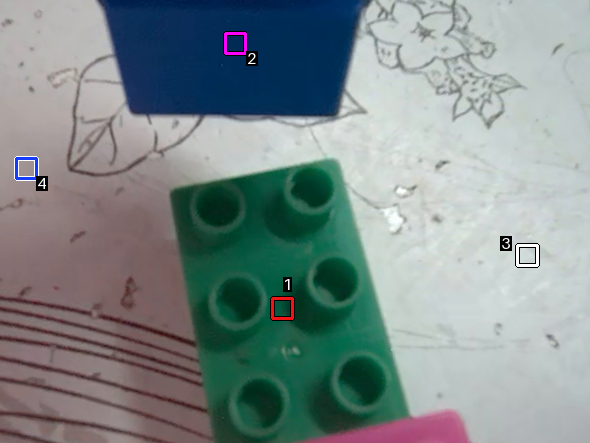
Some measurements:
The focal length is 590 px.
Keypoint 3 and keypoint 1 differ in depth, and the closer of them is keypoint 1.
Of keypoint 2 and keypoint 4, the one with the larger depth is keypoint 4.
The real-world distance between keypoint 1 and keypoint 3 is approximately 6.1cm.
